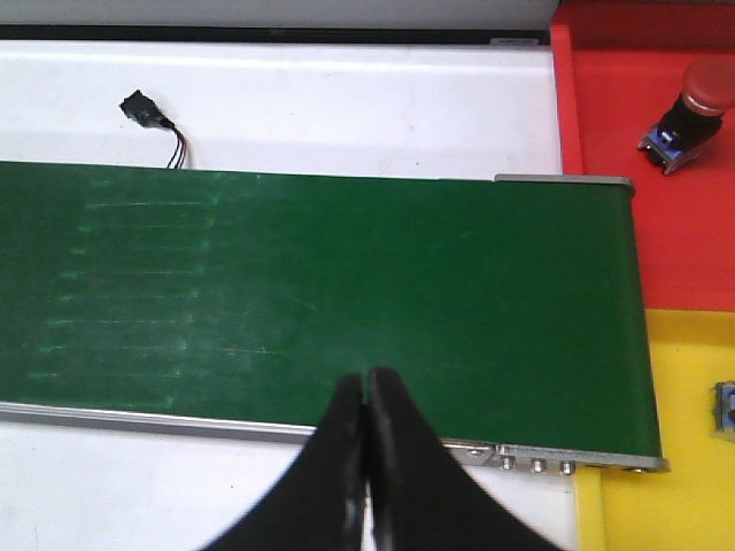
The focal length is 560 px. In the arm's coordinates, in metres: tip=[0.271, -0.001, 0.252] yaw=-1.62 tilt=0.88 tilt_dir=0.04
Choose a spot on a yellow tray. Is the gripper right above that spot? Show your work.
Yellow tray: at (683, 499)
Spot straight below the gripper: (413, 506)
Offset right in the picture: about 0.144 m
Offset up in the picture: about 0.006 m
Picture right, in the arm's axes = (cos(yaw), sin(yaw)) = (cos(-1.62), sin(-1.62)) = (-0.049, -0.999)
Picture up, in the arm's axes = (-sin(yaw), cos(yaw)) = (0.999, -0.049)
Move = offset right * picture right + offset up * picture up = 0.144 * (-0.049, -0.999) + 0.006 * (0.999, -0.049) = (-0.001, -0.144) m
Target = tip + move = (0.271, -0.001) + (-0.001, -0.144) = (0.270, -0.145) m
Length of the move = sqrt((-0.001)^2 + (-0.144)^2) = 0.144 m
Lined up (within 0.02 m)? 0.144 >= 0.02, so no
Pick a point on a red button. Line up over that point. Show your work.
Red button: at (689, 109)
Spot straight below the gripper: (413, 506)
Offset right in the picture: about 0.184 m
Offset up in the picture: about 0.221 m
Picture right, in the arm's axes = (cos(yaw), sin(yaw)) = (cos(-1.62), sin(-1.62)) = (-0.049, -0.999)
Picture up, in the arm's axes = (-sin(yaw), cos(yaw)) = (0.999, -0.049)
Move = offset right * picture right + offset up * picture up = 0.184 * (-0.049, -0.999) + 0.221 * (0.999, -0.049) = (0.212, -0.195) m
Target = tip + move = (0.271, -0.001) + (0.212, -0.195) = (0.483, -0.196) m
Length of the move = sqrt(0.212^2 + (-0.195)^2) = 0.288 m
Already lined up (within 0.02 m)? 0.288 >= 0.02, so no
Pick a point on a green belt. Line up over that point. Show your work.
Green belt: at (322, 297)
Spot straight below the gripper: (413, 506)
Offset right in the picture: about -0.043 m
Offset up in the picture: about 0.106 m
Picture right, in the arm's axes = (cos(yaw), sin(yaw)) = (cos(-1.62), sin(-1.62)) = (-0.049, -0.999)
Picture up, in the arm's axes = (-sin(yaw), cos(yaw)) = (0.999, -0.049)
Move = offset right * picture right + offset up * picture up = -0.043 * (-0.049, -0.999) + 0.106 * (0.999, -0.049) = (0.108, 0.038) m
Target = tip + move = (0.271, -0.001) + (0.108, 0.038) = (0.379, 0.037) m
Length of the move = sqrt(0.108^2 + 0.038^2) = 0.114 m
Already lined up (within 0.02 m)? 0.114 >= 0.02, so no
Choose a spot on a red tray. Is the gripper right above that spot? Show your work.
Red tray: at (609, 168)
Spot straight below the gripper: (413, 506)
Offset right in the picture: about 0.150 m
Offset up in the picture: about 0.224 m
Picture right, in the arm's axes = (cos(yaw), sin(yaw)) = (cos(-1.62), sin(-1.62)) = (-0.049, -0.999)
Picture up, in the arm's axes = (-sin(yaw), cos(yaw)) = (0.999, -0.049)
Move = offset right * picture right + offset up * picture up = 0.150 * (-0.049, -0.999) + 0.224 * (0.999, -0.049) = (0.216, -0.161) m
Target = tip + move = (0.271, -0.001) + (0.216, -0.161) = (0.487, -0.162) m
Length of the move = sqrt(0.216^2 + (-0.161)^2) = 0.269 m
Lined up (within 0.02 m)? 0.269 >= 0.02, so no
